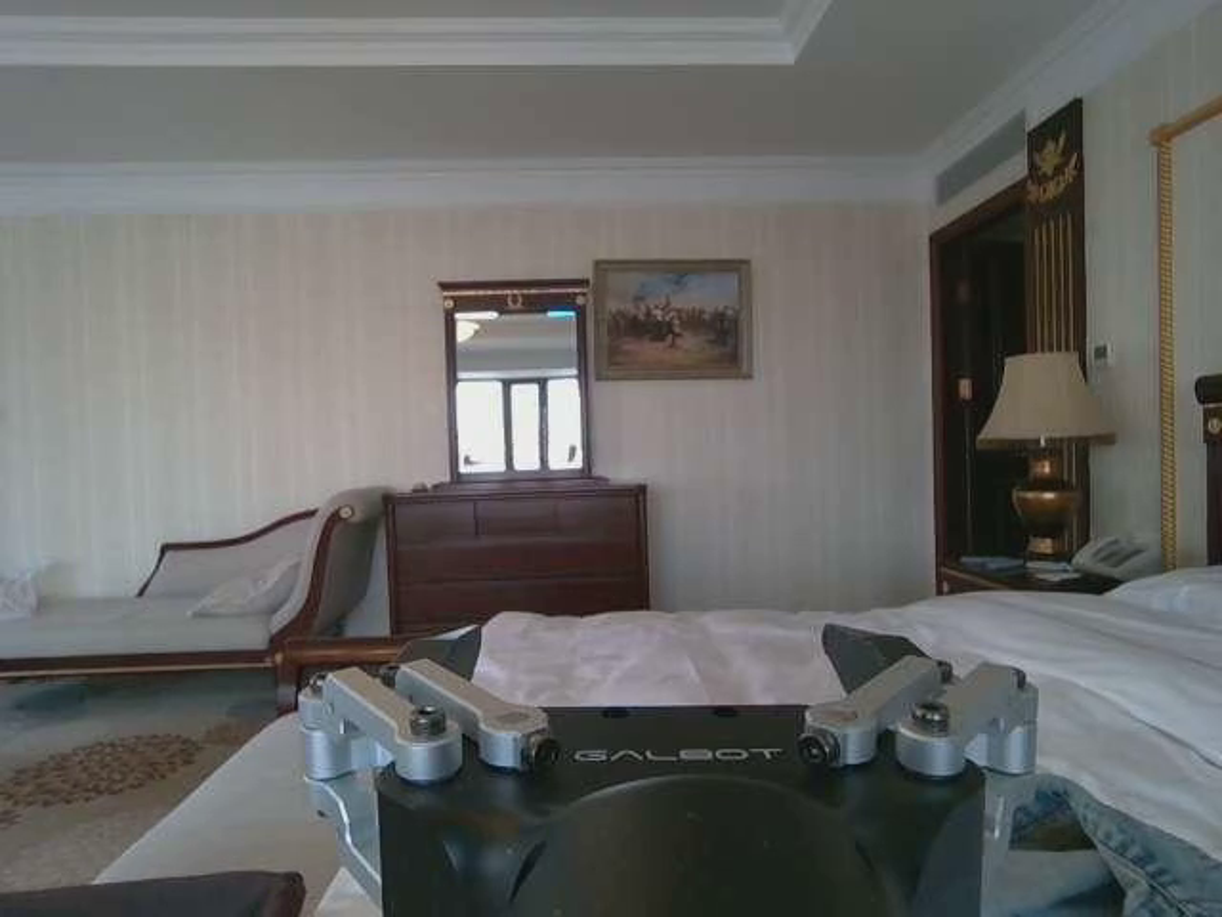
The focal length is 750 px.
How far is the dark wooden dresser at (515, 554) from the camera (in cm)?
332.8
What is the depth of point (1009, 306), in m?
3.70
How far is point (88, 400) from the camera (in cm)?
366.6
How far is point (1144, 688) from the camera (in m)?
1.12
